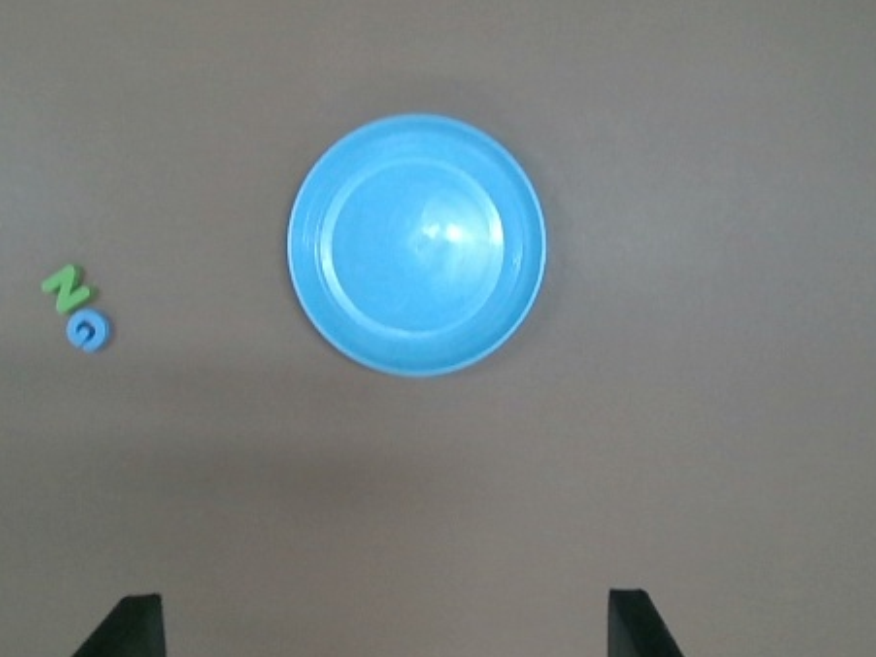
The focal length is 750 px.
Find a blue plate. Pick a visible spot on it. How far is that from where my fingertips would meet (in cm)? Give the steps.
Where the fingertips would meet: at (386, 603), depth ≈ 16.4 cm
Blue plate: at (416, 224), depth ≈ 59.3 cm
Forward = object depth − fingertip depth = 59.3 − 16.4 = 42.9 cm
Right of the fingertips ≈ -0.4 cm
Down from the fingertips ≈ -14.2 cm
Total distance = √(forward² + right² + down²) = √(42.9² + (-0.4)² + (-14.2)²) = 45.2 cm
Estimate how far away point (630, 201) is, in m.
0.594
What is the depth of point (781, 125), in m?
0.589
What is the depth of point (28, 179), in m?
0.601
